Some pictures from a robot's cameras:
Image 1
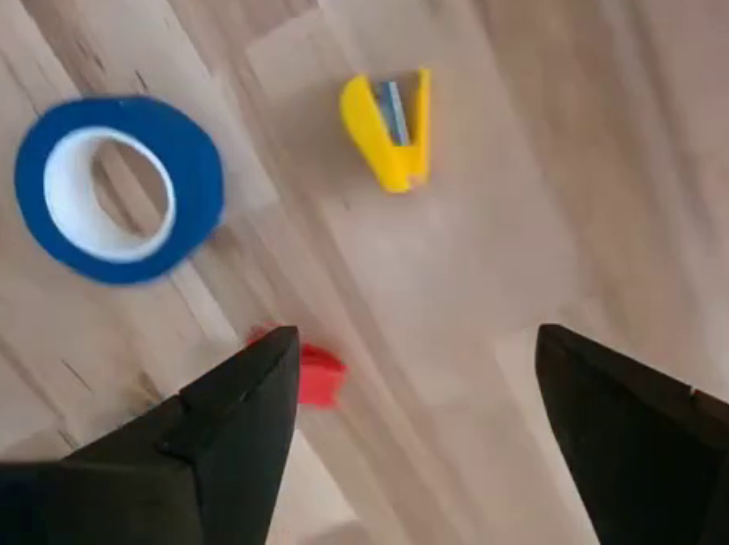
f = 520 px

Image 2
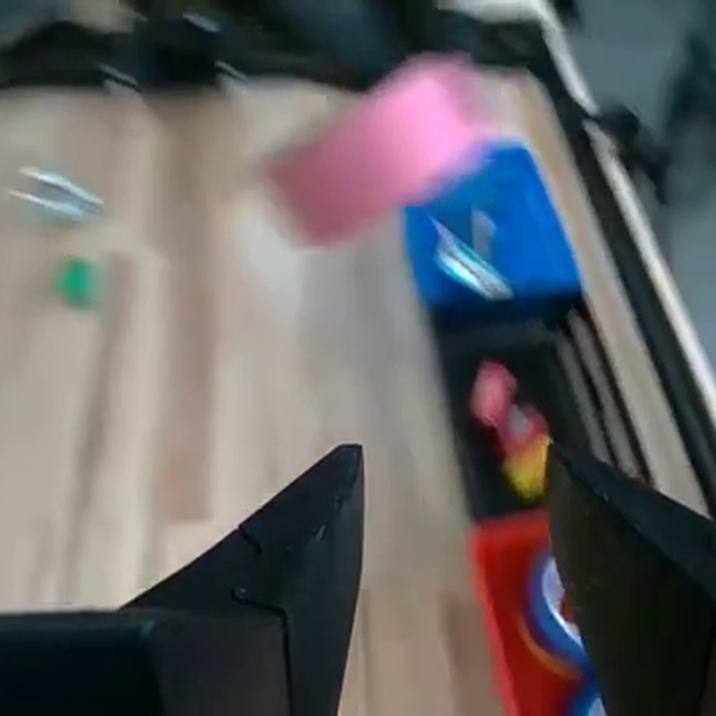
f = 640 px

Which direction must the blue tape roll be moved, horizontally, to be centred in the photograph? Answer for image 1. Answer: right
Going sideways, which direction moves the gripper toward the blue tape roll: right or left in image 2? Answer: right
